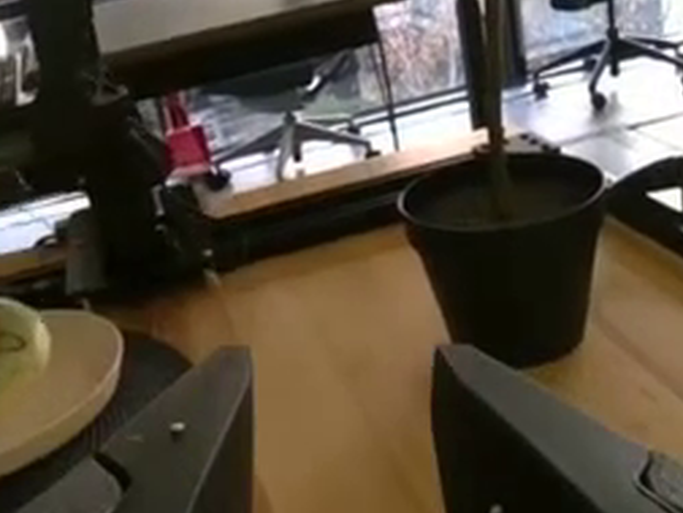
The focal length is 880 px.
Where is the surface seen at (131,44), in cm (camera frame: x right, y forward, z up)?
(-24.5, 99.8, 24.5)

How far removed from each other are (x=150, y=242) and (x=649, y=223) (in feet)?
1.270

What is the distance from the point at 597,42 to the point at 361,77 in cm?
101.6

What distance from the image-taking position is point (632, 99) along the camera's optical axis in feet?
12.342

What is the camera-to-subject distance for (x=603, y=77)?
3885 millimetres

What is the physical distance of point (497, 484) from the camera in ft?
0.280

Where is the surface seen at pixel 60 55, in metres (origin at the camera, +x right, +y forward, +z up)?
(-0.212, 0.643, 0.151)

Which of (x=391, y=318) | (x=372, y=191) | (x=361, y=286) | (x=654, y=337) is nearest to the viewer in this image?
(x=654, y=337)

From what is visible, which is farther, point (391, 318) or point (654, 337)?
point (391, 318)

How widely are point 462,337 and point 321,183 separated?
344 mm

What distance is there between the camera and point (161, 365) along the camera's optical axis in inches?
23.44

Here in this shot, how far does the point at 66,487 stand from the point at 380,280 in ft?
1.979

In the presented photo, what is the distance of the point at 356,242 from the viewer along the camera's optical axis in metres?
0.740

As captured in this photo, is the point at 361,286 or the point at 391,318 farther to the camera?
the point at 361,286

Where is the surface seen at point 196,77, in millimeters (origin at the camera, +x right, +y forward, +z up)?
(-172, 1019, 210)

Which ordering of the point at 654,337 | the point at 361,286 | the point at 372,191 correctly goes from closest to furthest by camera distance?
1. the point at 654,337
2. the point at 361,286
3. the point at 372,191

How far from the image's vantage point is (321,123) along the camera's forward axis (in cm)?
369.4

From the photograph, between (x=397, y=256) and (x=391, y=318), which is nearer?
(x=391, y=318)

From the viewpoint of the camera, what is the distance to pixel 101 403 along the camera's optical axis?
54.8 cm

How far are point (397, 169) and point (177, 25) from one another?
396 mm

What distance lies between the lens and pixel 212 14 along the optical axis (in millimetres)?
1116

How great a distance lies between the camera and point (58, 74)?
25.50 inches

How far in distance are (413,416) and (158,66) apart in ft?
2.084
